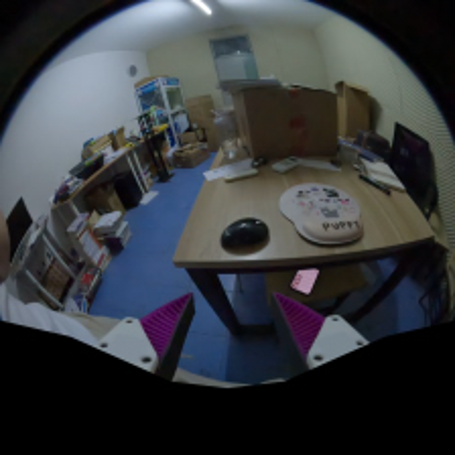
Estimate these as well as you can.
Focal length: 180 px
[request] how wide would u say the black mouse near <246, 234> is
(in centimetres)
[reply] 5.9 cm
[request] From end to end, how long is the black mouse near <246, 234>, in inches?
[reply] 4.0 in
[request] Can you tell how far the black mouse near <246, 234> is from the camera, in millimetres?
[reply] 358 mm
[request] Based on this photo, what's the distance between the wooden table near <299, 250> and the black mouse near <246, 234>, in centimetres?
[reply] 11.2 cm
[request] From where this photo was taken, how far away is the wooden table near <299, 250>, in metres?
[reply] 0.333 m
